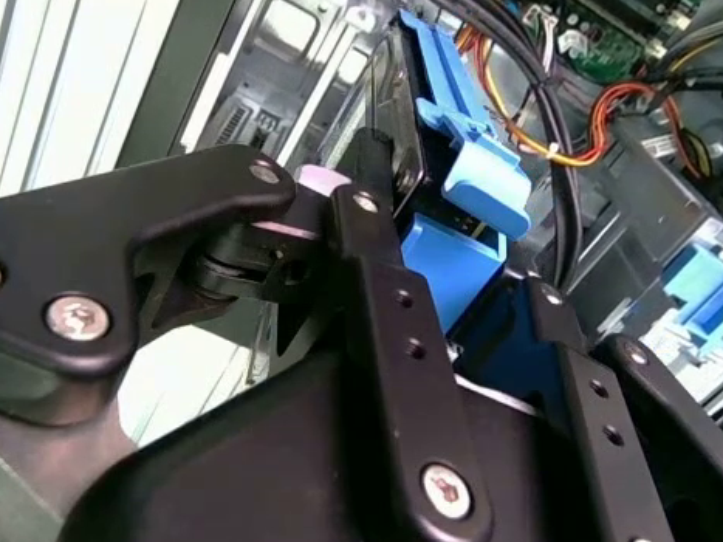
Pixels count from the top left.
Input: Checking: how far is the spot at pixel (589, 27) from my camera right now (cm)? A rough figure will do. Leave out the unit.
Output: 36
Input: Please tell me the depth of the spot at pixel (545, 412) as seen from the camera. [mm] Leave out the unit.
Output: 95
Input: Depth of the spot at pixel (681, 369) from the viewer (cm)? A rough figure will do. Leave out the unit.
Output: 33
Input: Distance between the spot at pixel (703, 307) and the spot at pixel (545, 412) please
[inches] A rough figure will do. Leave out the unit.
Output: 10
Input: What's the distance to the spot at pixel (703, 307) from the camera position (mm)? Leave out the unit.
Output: 298
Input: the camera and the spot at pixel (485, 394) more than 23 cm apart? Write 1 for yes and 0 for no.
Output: 0
